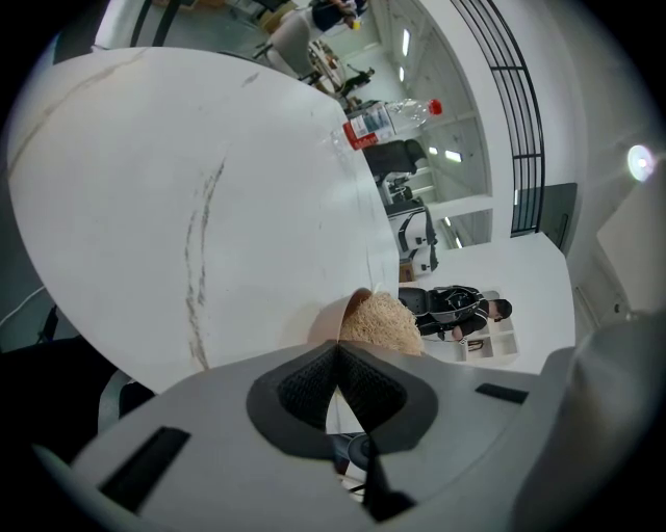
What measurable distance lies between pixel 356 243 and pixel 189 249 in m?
0.255

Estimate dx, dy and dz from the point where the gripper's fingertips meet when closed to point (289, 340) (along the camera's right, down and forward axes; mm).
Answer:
(-48, 15, 20)

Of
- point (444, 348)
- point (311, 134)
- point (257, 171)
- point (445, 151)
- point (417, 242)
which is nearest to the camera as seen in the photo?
point (257, 171)

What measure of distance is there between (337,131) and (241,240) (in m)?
0.305

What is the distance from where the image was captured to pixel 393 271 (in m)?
0.572

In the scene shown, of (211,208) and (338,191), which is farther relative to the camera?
(338,191)

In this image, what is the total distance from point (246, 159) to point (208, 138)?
0.121ft

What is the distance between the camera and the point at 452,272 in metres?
2.350

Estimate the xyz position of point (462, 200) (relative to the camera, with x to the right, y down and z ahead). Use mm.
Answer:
(2340, -1171, 2290)

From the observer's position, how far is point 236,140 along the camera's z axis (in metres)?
0.105

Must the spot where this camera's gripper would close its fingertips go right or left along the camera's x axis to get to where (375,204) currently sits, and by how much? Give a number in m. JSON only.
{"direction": "right", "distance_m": 0.125}

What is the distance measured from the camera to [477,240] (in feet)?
10.337

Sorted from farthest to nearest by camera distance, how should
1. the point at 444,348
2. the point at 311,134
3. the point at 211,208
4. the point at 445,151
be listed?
the point at 445,151, the point at 444,348, the point at 311,134, the point at 211,208

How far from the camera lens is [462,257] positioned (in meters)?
2.491

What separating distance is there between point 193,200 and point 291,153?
0.138 m

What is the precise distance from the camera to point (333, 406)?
155 mm

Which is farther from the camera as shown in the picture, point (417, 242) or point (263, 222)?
point (417, 242)

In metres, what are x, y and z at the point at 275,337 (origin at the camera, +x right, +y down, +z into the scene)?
(-0.049, 0.061, 0.118)

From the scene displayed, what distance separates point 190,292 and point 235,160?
4.29 inches

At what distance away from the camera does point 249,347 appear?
0.097 m

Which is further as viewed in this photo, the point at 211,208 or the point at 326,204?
the point at 326,204

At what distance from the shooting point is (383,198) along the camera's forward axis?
2.692 m

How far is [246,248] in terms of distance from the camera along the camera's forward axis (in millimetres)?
109

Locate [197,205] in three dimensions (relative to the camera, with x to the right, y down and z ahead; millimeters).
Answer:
(-90, -38, 80)

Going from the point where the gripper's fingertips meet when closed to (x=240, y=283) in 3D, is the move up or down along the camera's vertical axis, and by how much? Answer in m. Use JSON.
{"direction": "up", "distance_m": 0.040}

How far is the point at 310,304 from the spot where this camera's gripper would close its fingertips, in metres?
0.062
